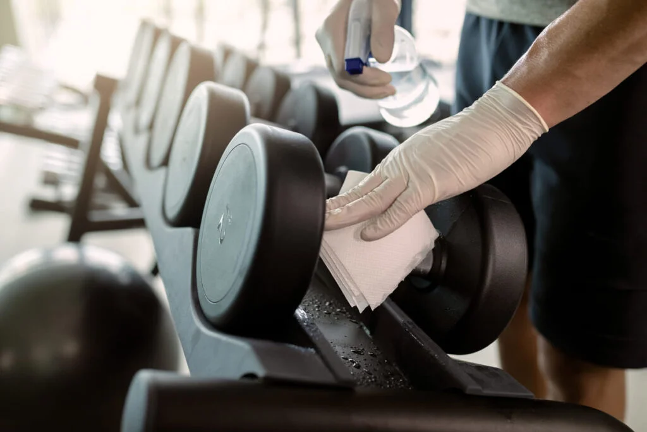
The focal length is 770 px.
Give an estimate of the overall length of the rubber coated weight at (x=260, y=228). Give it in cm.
16.2 cm

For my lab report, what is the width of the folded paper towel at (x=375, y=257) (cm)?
9.8 cm

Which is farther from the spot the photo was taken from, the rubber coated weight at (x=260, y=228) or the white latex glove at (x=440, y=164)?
The white latex glove

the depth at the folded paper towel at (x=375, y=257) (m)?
0.670 m

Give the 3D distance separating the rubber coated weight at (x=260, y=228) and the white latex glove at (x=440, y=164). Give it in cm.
19.5 cm

